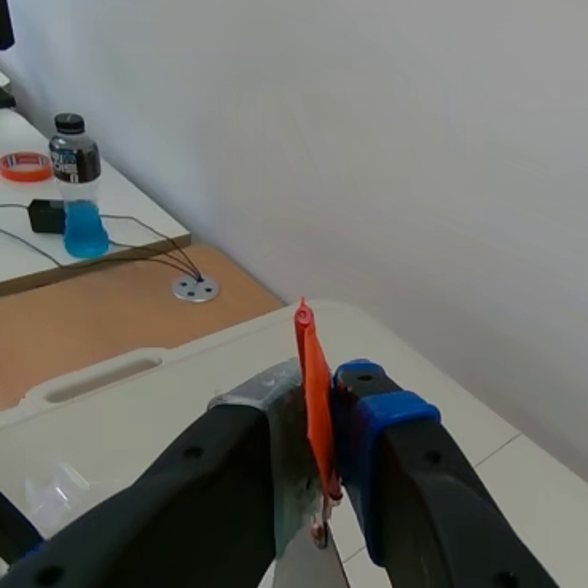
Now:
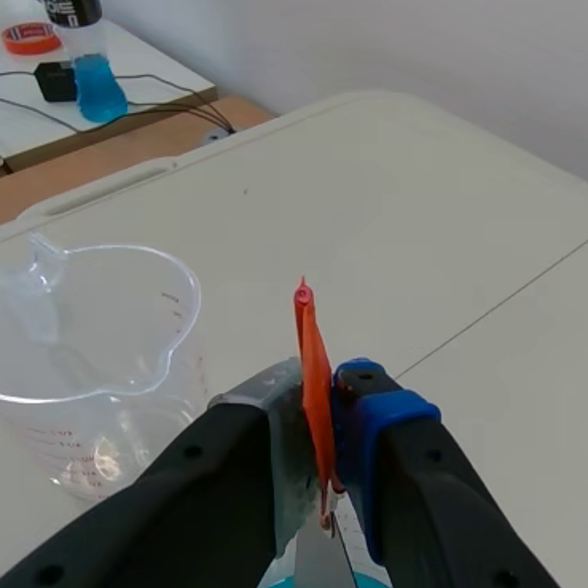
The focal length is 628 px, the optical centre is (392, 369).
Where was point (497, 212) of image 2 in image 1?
hidden
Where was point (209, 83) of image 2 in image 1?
[184, 230]
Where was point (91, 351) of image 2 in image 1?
hidden
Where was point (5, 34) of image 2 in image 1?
[2, 160]
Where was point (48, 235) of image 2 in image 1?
[52, 421]
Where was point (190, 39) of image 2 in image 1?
[173, 189]
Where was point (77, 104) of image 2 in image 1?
[62, 239]
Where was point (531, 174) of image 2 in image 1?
[445, 396]
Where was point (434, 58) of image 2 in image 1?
[381, 262]
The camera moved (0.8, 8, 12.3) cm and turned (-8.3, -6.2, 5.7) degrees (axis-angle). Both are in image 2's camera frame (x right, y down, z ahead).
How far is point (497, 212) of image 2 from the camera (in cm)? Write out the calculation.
Match in image 1: hidden, so can't triangulate
Depth ≈ 44.5 cm
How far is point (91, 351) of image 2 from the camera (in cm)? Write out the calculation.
Match in image 1: hidden, so can't triangulate
Depth ≈ 29.9 cm
